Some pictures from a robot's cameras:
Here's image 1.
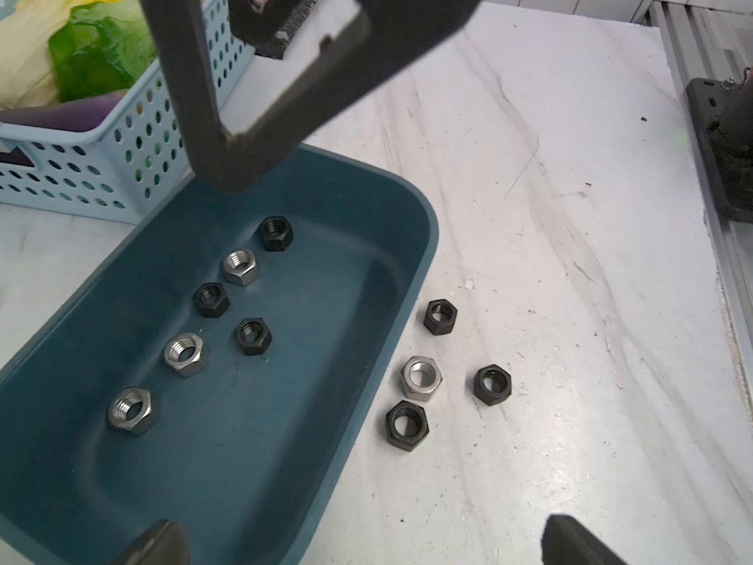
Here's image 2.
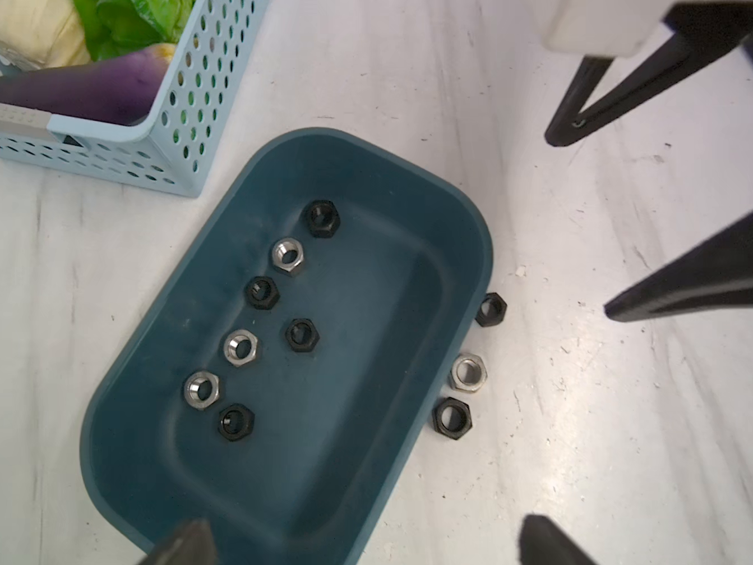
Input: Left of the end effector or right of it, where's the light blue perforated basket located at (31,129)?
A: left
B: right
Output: A
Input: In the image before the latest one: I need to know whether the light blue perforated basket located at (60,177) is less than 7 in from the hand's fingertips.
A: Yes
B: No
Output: B
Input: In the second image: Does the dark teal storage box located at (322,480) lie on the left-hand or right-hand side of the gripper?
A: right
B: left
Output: B
